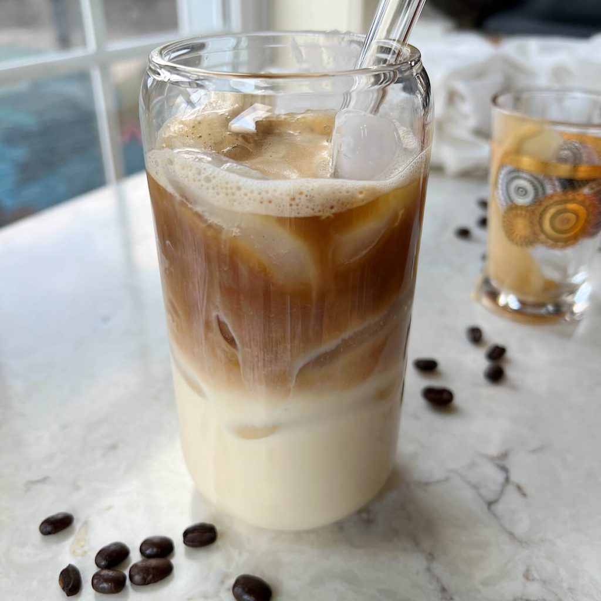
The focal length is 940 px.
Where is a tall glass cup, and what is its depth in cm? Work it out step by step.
Location: (289, 259)
Opposite edges: (281, 36), (292, 526)
Span in the image = sqrt((292 - 281)^2 + (526 - 36)^2) = 490 px
Physical span: about 12.8 cm
Distance from the camera = focal length * physical span / span in the image = 940 * 12.8 / 490 = 24.6 cm
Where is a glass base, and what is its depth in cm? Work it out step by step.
Location: (530, 309)
Opposite edges: (473, 298), (586, 307)
Span in the image = sqrt((586 - 473)^2 + (307 - 298)^2) = 113 px
Physical span: about 4.8 cm
Distance from the camera = focal length * physical span / span in the image = 940 * 4.8 / 113 = 39.9 cm
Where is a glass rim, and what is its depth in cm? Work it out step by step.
Location: (183, 71)
Opposite edges: (150, 58), (419, 56)
Span in the image = sqrt((419 - 150)^2 + (58 - 56)^2) = 269 px
Physical span: about 6.8 cm
Distance from the camera = focal length * physical span / span in the image = 940 * 6.8 / 269 = 23.8 cm
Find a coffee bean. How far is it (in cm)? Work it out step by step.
Location: (149, 571)
Opposite edges: (129, 577), (172, 564)
Span in the image = sqrt((172 - 129)^2 + (577 - 564)^2) = 45 px
Physical span: about 1.3 cm
Distance from the camera = focal length * physical span / span in the image = 940 * 1.3 / 45 = 27.2 cm
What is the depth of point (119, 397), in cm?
33.8
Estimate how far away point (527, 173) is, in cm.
37.3
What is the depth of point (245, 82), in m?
0.221
